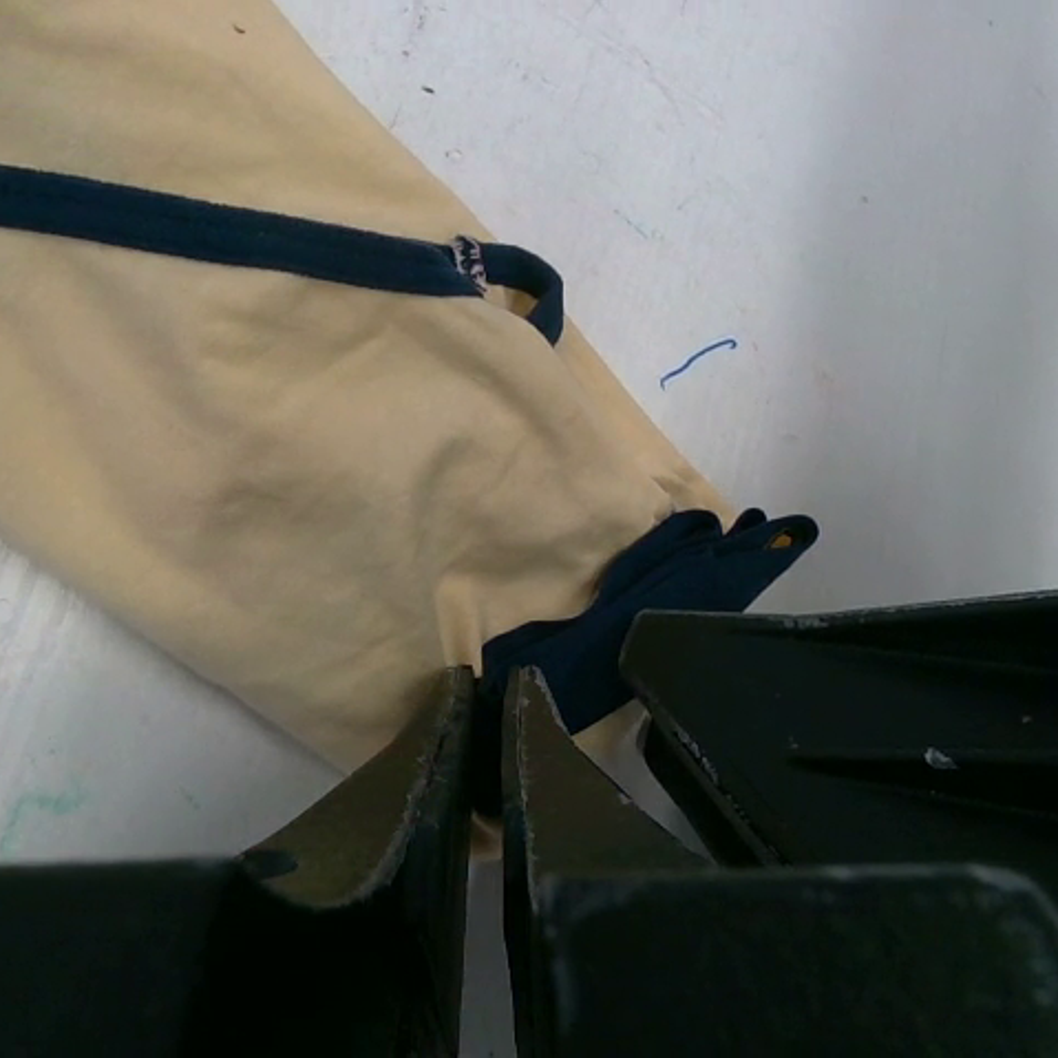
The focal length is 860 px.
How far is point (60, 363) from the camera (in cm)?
13.3
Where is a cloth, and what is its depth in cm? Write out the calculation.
Location: (323, 482)
Edges: (7, 537), (388, 137)
Size in pixels = √((388 − 7)² + (537 − 137)²) = 552 px
True size ≈ 9.5 cm
Distance = focal length × true size ÷ size in pixels = 860 × 9.5 ÷ 552 = 14.8 cm
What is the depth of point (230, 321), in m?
0.140
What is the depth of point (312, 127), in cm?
15.2
